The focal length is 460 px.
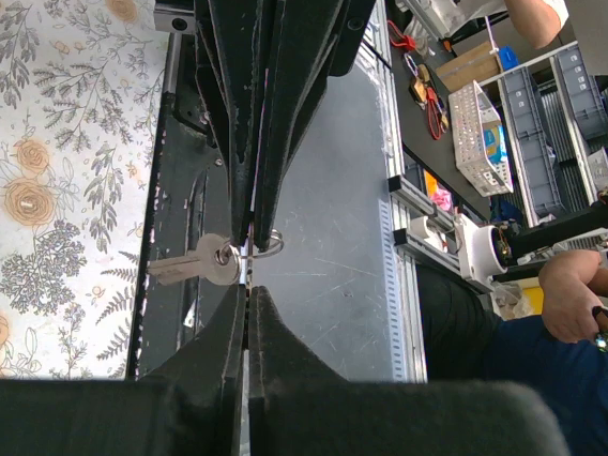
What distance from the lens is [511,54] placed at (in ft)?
14.436

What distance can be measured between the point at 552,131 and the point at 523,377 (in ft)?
11.575

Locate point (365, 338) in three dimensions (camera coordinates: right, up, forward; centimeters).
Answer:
(9.0, -16.6, 69.8)

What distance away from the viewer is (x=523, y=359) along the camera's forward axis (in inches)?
37.29

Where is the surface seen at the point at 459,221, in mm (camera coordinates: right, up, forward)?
(342, 15, 1062)

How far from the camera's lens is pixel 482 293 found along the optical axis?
109.2cm

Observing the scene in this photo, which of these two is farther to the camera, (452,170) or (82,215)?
(452,170)

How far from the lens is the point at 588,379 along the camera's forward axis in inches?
33.74

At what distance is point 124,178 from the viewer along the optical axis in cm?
43.0

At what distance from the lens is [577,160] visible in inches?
146.21

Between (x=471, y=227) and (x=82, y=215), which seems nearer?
(x=82, y=215)

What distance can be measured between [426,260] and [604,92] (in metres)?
3.716

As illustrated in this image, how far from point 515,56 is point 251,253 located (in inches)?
192.93

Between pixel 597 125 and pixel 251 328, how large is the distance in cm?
433.0

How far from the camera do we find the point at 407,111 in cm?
116.3

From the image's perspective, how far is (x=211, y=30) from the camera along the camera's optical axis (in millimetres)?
153

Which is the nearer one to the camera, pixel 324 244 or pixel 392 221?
pixel 324 244
